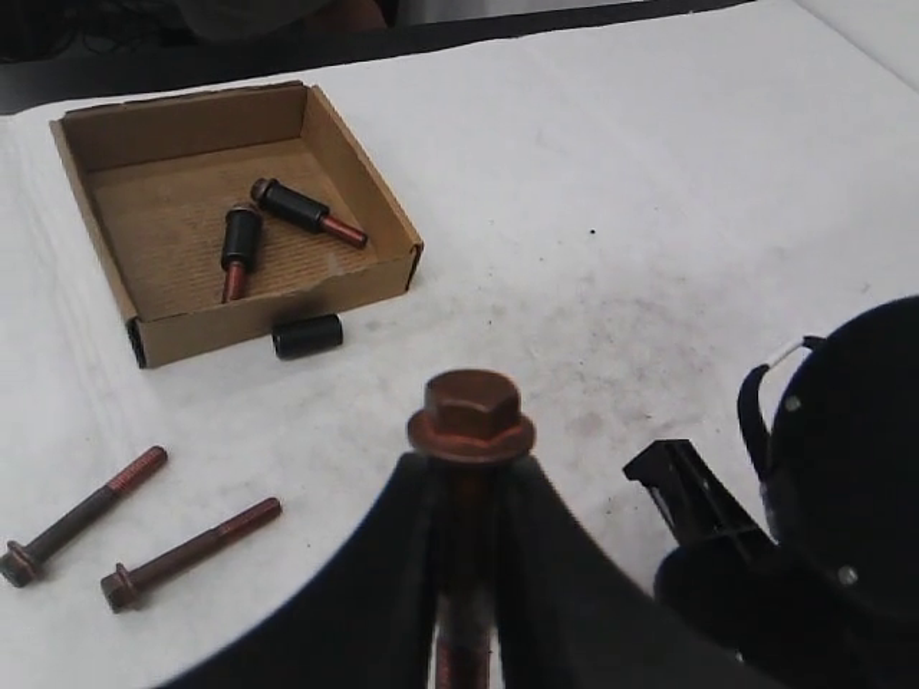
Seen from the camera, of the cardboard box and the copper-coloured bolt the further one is the cardboard box.
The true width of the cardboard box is 15.7 cm.
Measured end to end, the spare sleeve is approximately 3.6 cm.
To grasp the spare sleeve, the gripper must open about 1.9 cm.
